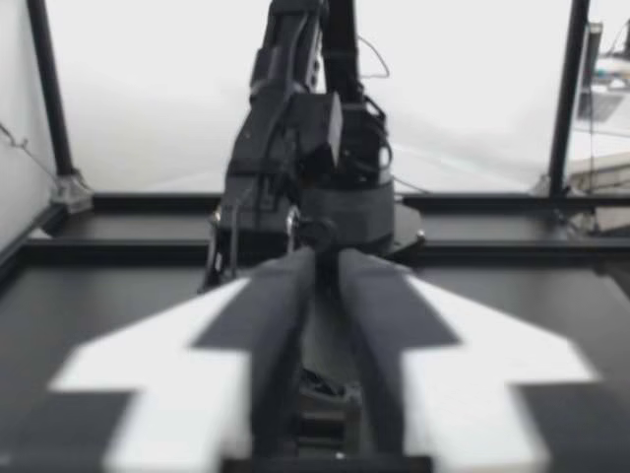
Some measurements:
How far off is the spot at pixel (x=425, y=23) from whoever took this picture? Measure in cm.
It's about 91.5 centimeters away.
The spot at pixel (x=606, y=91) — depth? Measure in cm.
I'd estimate 148.7 centimeters.
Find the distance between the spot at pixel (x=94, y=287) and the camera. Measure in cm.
It's 71.8 centimeters away.
